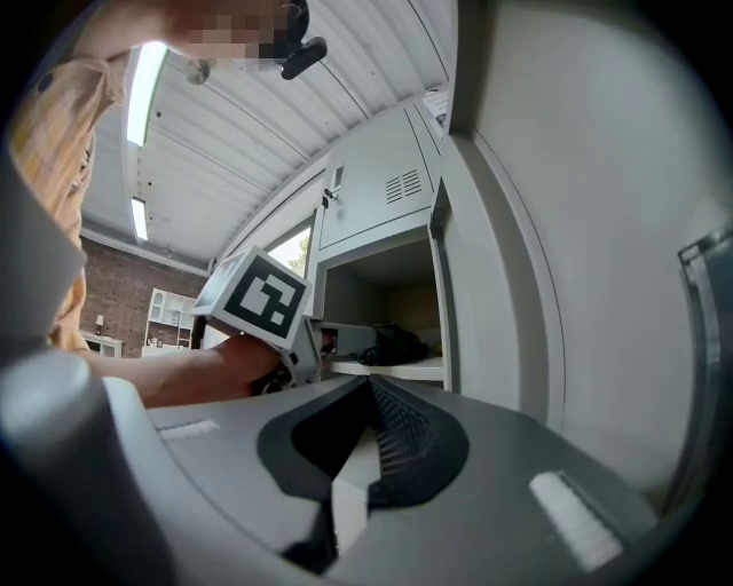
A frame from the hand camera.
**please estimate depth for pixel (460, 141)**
Relative to the camera, pixel (460, 141) sits at a depth of 99 millimeters.

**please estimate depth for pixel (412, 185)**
Relative to the camera, pixel (412, 185) sits at a depth of 270 millimeters.

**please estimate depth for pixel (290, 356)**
Relative to the camera, pixel (290, 356) sits at a depth of 129 millimeters.

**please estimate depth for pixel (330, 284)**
Relative to the camera, pixel (330, 284) sits at a depth of 391 millimeters.

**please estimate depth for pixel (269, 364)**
Relative to the camera, pixel (269, 364) sits at a depth of 127 millimeters.

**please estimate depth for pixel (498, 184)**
Relative to the camera, pixel (498, 184) sits at a depth of 80 millimeters.

